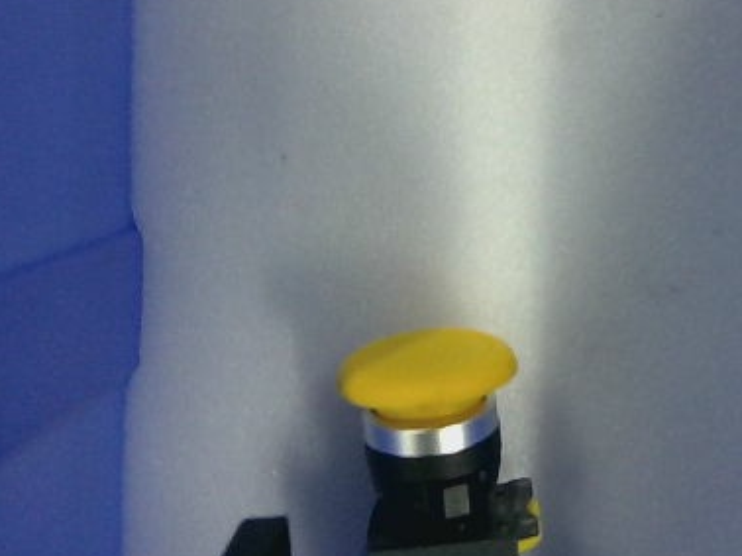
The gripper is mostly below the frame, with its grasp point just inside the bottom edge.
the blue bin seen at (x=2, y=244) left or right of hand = Left
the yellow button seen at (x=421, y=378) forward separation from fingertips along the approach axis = 32 millimetres
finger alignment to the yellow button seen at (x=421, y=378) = 28 millimetres left, 18 millimetres up
